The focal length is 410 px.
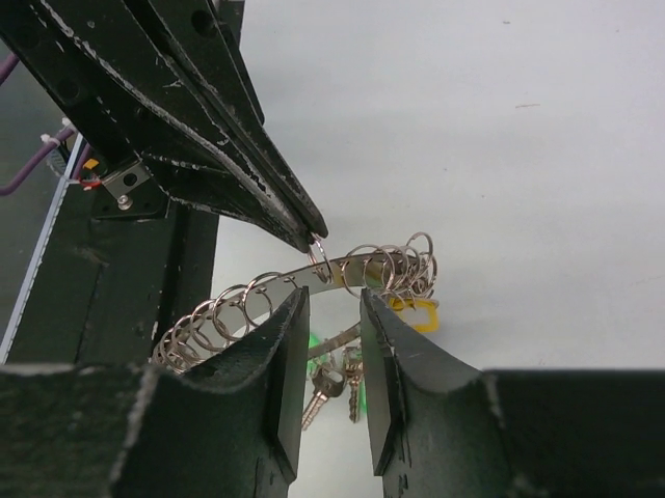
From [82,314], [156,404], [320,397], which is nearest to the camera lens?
[156,404]

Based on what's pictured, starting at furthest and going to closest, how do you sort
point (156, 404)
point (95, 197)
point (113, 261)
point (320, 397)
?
1. point (95, 197)
2. point (113, 261)
3. point (320, 397)
4. point (156, 404)

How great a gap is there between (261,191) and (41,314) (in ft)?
1.014

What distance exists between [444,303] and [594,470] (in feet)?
1.008

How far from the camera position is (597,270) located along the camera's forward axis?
1.095 feet

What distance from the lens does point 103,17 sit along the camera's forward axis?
0.402ft

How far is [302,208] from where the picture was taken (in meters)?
0.146

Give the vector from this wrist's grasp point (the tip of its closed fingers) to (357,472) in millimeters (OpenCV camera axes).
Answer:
(15, 134, 125)

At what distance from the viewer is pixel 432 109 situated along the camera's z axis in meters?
0.428

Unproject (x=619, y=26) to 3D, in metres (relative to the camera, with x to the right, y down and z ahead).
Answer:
(0.334, -0.267, 0.476)

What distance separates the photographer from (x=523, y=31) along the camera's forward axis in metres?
0.480

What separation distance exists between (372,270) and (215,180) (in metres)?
0.076

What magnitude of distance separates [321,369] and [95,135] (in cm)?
20.4

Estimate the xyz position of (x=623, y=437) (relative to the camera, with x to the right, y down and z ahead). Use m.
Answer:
(0.022, 0.014, 0.031)

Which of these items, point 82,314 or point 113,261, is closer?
point 82,314

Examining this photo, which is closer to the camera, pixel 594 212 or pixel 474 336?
pixel 474 336

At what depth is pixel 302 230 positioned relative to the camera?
0.150m

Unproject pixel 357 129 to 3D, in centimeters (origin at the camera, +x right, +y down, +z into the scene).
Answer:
(2.1, -12.7, 42.2)

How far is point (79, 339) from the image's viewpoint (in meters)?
0.328

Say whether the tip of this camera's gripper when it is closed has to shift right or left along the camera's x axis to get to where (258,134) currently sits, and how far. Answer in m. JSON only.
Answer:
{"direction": "left", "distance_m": 0.026}

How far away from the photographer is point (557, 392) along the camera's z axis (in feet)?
0.108

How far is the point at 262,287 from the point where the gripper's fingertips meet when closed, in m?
0.031

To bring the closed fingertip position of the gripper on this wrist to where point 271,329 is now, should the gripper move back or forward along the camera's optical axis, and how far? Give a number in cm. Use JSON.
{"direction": "back", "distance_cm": 4.6}

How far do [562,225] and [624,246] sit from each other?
0.170 feet

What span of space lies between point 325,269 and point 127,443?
132 millimetres

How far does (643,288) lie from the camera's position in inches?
12.77

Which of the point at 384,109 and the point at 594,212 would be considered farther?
the point at 384,109
